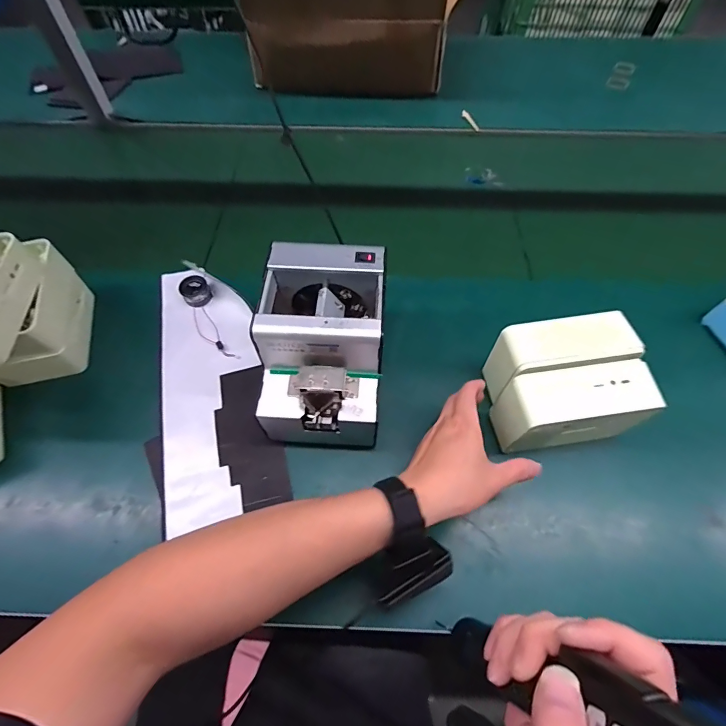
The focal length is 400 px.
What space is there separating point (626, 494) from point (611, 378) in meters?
0.154

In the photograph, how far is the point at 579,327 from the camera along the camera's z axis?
425mm

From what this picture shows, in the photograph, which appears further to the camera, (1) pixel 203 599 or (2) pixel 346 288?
(2) pixel 346 288

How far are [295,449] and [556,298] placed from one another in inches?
17.50

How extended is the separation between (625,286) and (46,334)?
78.3 cm

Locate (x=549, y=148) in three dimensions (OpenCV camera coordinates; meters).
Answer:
(0.394, -0.453, 0.846)

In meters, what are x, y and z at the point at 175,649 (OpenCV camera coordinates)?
(-0.124, 0.190, 0.261)

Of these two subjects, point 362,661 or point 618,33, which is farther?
point 618,33

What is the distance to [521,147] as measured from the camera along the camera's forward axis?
2.832ft

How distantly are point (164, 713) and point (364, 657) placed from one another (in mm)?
211

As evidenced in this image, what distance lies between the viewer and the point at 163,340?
53.6 cm

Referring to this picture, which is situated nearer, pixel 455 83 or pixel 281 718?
pixel 281 718

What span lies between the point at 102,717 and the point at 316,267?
1.228ft

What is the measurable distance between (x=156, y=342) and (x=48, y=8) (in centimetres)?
58.6

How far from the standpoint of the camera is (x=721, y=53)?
1.352 m

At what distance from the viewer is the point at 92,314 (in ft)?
1.803

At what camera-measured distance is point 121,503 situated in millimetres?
437

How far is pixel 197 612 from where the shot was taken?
26.7 centimetres

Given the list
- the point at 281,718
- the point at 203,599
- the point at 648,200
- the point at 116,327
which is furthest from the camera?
the point at 648,200

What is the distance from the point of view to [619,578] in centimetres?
40.2

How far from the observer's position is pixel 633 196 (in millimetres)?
798

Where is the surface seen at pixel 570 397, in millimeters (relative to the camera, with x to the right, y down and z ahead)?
(202, 34, 388)

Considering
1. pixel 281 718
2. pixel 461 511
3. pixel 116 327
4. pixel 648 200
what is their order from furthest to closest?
pixel 648 200, pixel 116 327, pixel 281 718, pixel 461 511
